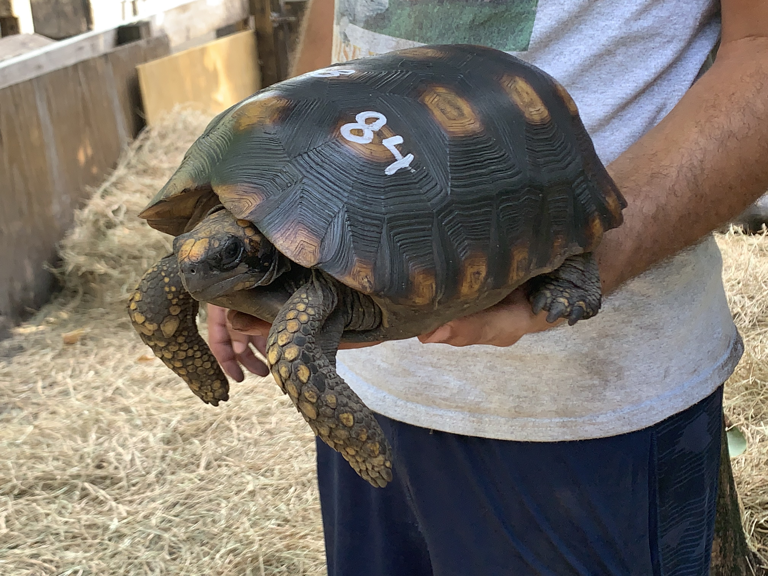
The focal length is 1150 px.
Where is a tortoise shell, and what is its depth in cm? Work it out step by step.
Pixel: (406, 175)
Edge pixels: (180, 167), (610, 179)
Size in the image = sqrt((610 - 180)**2 + (179 - 167)**2) = 430 px
True size ~ 35.0 cm
Depth = focal length * true size / size in the image = 1150 * 35.0 / 430 = 93.6 cm
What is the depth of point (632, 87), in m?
1.06
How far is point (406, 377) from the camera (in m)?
1.15
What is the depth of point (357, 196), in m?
0.91
